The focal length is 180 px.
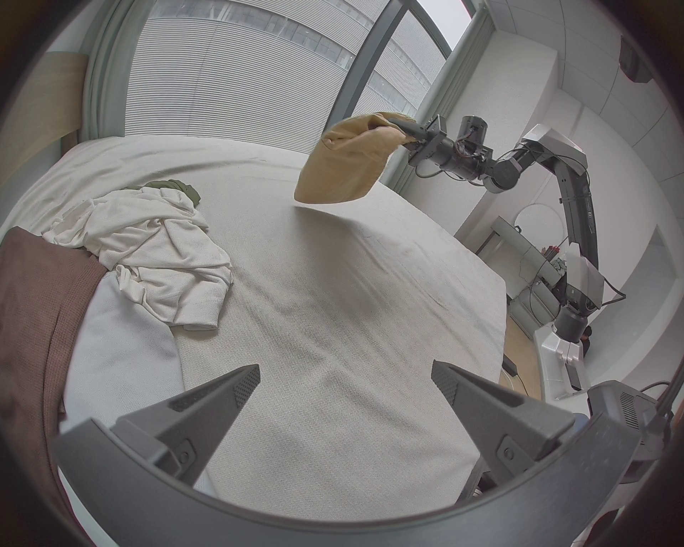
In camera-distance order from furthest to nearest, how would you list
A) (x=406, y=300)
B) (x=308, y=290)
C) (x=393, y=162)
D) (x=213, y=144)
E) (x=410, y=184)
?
(x=410, y=184)
(x=393, y=162)
(x=213, y=144)
(x=406, y=300)
(x=308, y=290)

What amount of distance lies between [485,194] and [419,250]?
1.692 metres

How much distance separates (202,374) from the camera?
0.129 meters

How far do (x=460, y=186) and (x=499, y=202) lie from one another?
2.507 ft

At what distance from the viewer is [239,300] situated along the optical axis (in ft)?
0.665

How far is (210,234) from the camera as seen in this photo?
24.9 centimetres

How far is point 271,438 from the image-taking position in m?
0.117

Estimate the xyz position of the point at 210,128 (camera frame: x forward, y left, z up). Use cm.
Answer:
(73.2, 75.2, 82.9)

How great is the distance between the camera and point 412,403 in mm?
189

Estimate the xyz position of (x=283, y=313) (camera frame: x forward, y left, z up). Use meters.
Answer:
(0.217, 0.071, -0.049)

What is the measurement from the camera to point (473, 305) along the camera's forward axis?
450mm

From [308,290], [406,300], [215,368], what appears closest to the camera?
[215,368]

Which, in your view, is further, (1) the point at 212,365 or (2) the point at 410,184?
(2) the point at 410,184

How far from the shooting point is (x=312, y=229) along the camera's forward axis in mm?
381

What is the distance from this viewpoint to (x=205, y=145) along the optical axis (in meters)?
0.566

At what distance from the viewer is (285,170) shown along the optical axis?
60.4 centimetres

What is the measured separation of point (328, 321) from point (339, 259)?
14.2 centimetres

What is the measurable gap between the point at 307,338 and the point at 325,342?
0.073ft

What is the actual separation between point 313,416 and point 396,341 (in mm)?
159

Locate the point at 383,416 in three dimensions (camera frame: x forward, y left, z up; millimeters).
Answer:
(167, -46, -155)

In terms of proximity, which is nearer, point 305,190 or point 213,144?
point 305,190

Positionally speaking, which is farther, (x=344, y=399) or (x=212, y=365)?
(x=344, y=399)

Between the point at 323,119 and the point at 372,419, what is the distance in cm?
164.7
